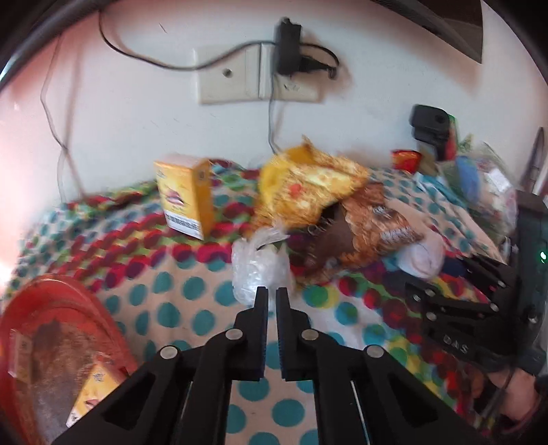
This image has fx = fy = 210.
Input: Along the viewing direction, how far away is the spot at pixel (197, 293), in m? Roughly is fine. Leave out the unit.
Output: 0.17
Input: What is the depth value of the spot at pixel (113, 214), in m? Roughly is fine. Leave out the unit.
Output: 0.24
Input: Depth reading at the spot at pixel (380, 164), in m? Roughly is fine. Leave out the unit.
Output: 0.37
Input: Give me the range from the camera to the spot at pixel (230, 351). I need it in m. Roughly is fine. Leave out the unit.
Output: 0.07
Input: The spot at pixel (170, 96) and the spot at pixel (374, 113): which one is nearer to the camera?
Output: spot at pixel (170, 96)
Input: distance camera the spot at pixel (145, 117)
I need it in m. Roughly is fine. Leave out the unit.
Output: 0.23
